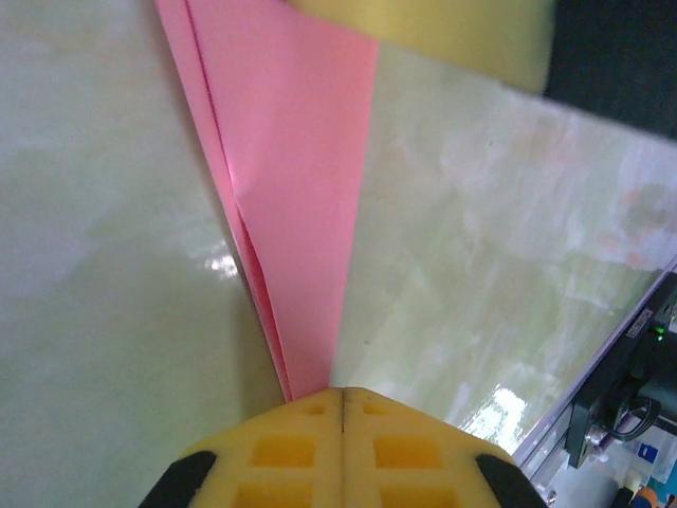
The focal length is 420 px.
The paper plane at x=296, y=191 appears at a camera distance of 0.072 m.
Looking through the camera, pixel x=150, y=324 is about 0.062 m away.
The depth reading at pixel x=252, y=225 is 0.068 m.
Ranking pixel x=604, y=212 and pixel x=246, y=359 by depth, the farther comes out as pixel x=604, y=212.
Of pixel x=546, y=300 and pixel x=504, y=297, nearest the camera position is pixel x=504, y=297.
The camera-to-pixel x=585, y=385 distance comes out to 0.267 m.
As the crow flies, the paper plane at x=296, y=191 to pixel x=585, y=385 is 0.274 m.
